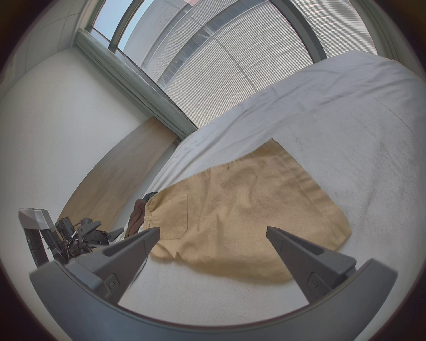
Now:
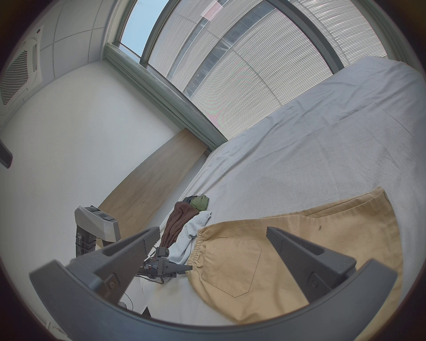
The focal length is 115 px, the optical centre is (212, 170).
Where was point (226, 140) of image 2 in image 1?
[196, 129]
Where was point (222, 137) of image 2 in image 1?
[193, 126]
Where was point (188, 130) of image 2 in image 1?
[156, 118]
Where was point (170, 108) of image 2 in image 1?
[136, 95]
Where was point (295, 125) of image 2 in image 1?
[266, 111]
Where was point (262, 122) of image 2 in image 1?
[233, 110]
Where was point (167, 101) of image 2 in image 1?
[134, 87]
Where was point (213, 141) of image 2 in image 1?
[183, 130]
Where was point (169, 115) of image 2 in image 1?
[136, 102]
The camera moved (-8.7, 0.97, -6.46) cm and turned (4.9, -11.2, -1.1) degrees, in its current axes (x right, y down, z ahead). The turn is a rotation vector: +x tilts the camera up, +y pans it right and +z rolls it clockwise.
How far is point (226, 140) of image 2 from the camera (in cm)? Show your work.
In image 1: (196, 129)
Lens distortion: small
Without the rotation = (196, 129) rotated by (-4.9, 11.2, 1.1) degrees = (219, 140)
Disparity in x = 219 - 226 = -7 px, too small to triangulate
Estimated depth ≈ 135.2 cm
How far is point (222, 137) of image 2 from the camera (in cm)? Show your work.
In image 1: (193, 126)
Lens distortion: small
Without the rotation = (193, 126) rotated by (-4.9, 11.2, 1.1) degrees = (217, 137)
Disparity in x = 217 - 222 = -5 px, too small to triangulate
Estimated depth ≈ 134.4 cm
